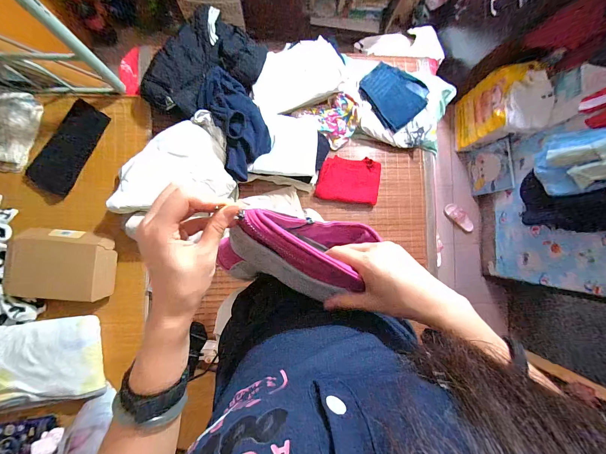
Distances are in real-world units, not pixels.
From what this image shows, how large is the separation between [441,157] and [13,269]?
2.424m

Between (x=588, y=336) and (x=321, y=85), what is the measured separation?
6.038 feet

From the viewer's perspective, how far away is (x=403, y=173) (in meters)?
1.400

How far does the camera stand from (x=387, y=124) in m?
1.343

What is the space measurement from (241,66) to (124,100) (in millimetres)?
561

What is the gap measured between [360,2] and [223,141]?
1.289 m

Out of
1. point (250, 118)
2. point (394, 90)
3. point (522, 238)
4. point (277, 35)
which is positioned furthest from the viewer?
point (277, 35)

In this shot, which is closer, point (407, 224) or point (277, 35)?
point (407, 224)

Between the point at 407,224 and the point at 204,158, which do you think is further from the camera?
the point at 407,224

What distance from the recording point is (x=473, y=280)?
1829 millimetres

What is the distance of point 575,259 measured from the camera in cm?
126.7

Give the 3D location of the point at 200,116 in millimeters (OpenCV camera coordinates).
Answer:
(-440, -477, 1179)

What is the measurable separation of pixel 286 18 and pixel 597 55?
1.586 metres

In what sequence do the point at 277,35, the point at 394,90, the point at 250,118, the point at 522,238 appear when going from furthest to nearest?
the point at 277,35 → the point at 522,238 → the point at 394,90 → the point at 250,118

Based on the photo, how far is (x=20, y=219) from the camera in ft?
4.124

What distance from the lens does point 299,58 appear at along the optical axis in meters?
1.269

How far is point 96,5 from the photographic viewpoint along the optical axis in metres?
1.463

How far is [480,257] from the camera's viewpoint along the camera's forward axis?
1.805m

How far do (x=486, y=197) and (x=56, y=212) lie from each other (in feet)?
7.868

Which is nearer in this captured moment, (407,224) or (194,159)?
(194,159)

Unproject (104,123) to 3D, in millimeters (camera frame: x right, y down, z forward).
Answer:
(-922, -484, 1276)

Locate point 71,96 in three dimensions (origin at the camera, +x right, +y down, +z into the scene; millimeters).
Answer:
(-1025, -576, 1211)

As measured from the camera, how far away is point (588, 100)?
1205 millimetres
